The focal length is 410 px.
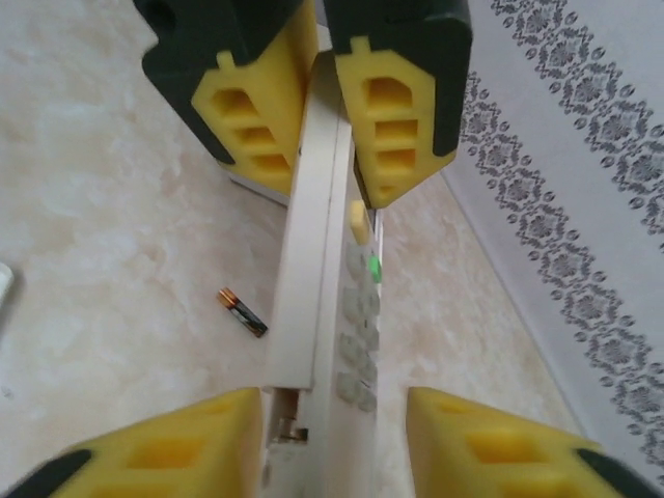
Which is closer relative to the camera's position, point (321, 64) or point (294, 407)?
point (294, 407)

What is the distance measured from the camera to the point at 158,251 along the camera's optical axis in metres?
0.28

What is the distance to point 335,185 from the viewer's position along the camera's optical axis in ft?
0.29

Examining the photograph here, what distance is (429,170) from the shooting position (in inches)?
4.31

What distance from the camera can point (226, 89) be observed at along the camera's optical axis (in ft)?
0.32

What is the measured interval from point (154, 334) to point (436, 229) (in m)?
0.37

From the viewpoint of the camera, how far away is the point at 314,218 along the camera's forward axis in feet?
0.28

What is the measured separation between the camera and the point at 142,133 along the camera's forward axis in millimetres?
318

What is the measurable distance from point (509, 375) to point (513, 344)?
4.8 centimetres

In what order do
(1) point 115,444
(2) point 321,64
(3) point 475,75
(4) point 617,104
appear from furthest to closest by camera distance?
(3) point 475,75 → (4) point 617,104 → (2) point 321,64 → (1) point 115,444

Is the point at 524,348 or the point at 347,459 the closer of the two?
the point at 347,459

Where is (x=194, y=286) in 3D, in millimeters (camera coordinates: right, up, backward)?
(-95, -23, -282)

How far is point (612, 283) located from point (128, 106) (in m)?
0.56

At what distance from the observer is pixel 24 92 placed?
0.905 ft

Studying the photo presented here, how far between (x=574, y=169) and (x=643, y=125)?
8.3cm

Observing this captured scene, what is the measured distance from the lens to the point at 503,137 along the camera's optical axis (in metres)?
0.58

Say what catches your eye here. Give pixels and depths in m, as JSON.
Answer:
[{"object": "white remote control", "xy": [323, 281], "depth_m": 0.080}, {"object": "battery", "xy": [241, 312], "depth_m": 0.285}]

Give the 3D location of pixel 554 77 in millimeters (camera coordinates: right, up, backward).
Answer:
(290, 230, -528)
